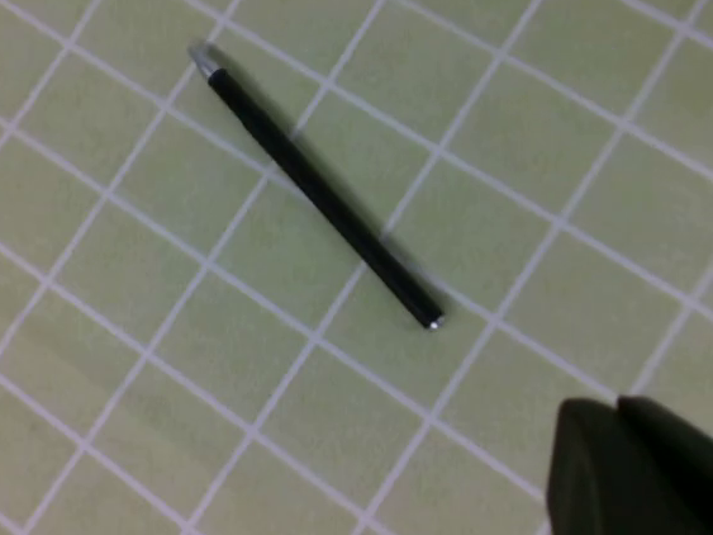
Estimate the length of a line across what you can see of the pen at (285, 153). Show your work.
Actual size ≈ 13.6 cm
Endpoints: (191, 46), (438, 325)
Apparent size = √((438 − 191)² + (325 − 46)²) = 373 px
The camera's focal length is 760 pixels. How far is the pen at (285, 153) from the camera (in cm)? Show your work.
Distance from the camera = focal length × actual size / apparent size = 760 × 13.6 / 373 = 27.7 cm
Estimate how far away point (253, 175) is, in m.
0.276
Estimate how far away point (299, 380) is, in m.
0.264
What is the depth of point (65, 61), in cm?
28.7
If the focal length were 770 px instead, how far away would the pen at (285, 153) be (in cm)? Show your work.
Distance from the camera = focal length × actual size / apparent size = 770 × 13.6 / 373 = 28.1 cm
